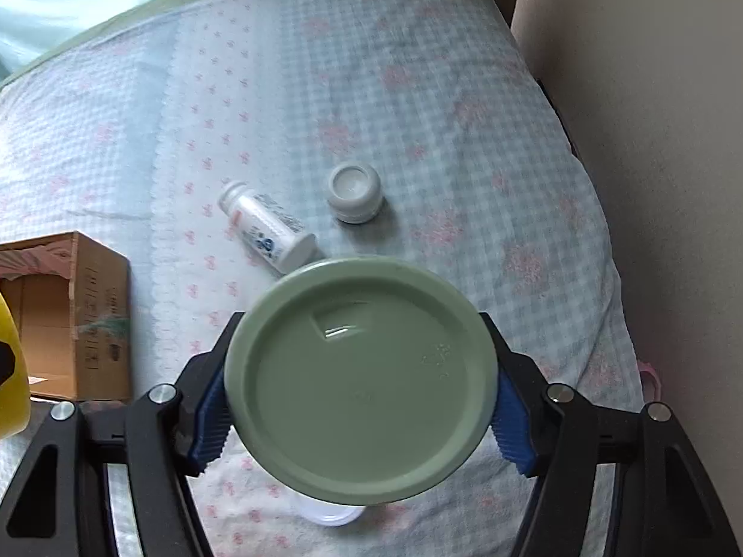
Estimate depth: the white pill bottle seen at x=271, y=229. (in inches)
Its depth is about 13.1 inches.
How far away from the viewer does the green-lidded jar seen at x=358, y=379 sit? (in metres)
Its depth is about 0.083 metres.
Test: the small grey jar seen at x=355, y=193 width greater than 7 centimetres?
No
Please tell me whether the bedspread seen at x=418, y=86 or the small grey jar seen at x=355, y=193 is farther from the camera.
The bedspread, it's more distant.
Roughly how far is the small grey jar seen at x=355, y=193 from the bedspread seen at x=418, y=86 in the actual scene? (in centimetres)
My estimate is 18.9 centimetres.
